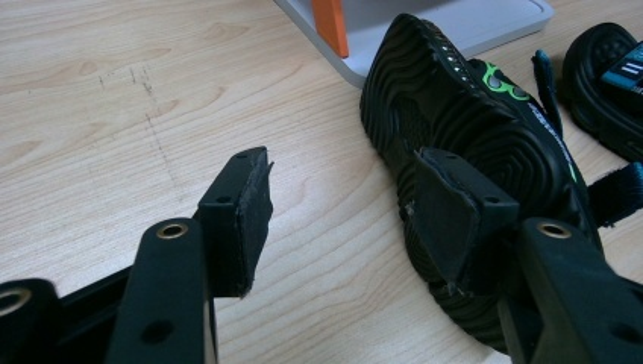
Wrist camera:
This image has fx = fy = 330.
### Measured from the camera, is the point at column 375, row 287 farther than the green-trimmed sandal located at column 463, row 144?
Yes.

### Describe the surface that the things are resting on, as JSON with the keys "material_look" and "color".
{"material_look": "wood grain", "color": "light tan"}

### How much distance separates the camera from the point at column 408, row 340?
158 millimeters.

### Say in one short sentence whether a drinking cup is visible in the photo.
No, there is no drinking cup in view.

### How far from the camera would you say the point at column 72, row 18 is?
263 millimeters.

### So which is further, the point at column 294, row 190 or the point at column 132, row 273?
The point at column 294, row 190.

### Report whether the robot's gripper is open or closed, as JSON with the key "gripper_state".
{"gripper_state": "open"}

